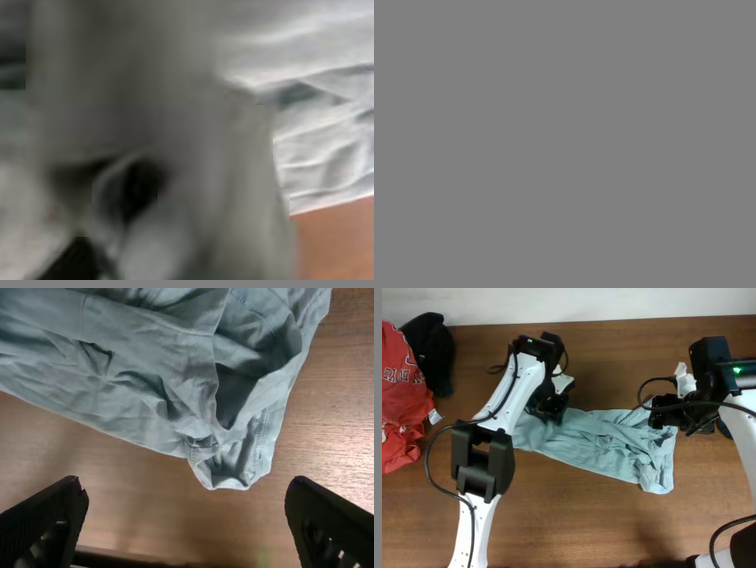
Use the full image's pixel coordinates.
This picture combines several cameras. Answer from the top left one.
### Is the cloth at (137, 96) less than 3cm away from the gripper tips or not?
No

